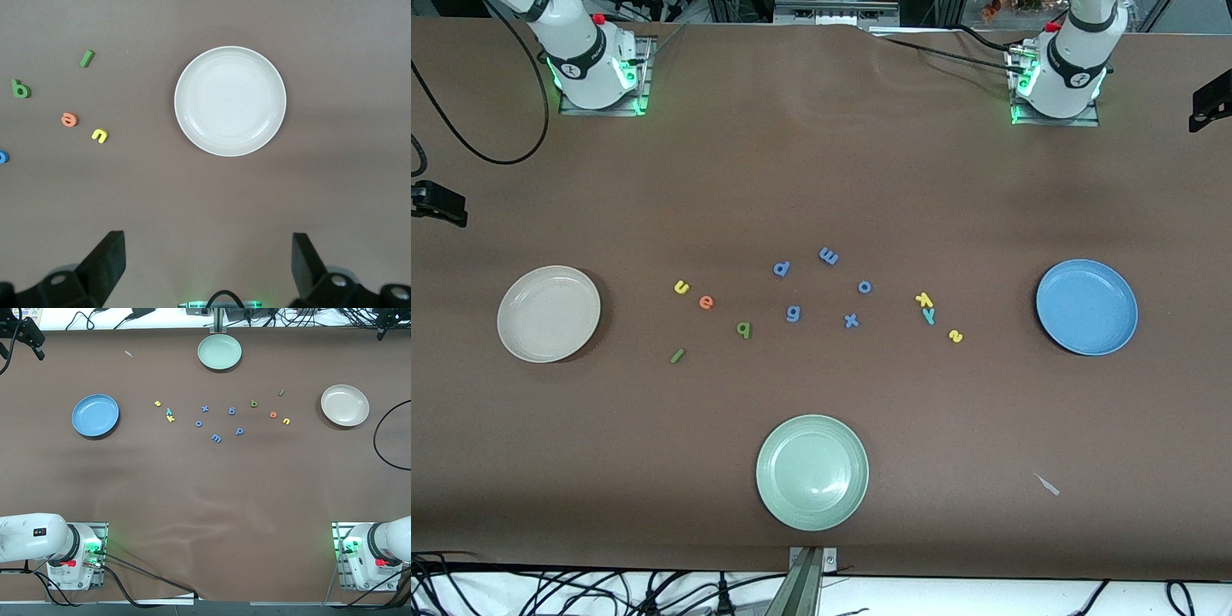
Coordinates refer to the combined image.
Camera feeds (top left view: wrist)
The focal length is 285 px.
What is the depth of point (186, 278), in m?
0.638
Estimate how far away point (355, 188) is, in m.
0.584
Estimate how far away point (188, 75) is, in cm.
49.2
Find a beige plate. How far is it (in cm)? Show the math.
Location: (230, 100)
Opposite edges: (174, 101), (286, 101)
Size in pixels = 286 - 174 = 112 px
True size ≈ 19.8 cm
Depth = focal length * true size / size in pixels = 285 * 19.8 / 112 = 50.4 cm
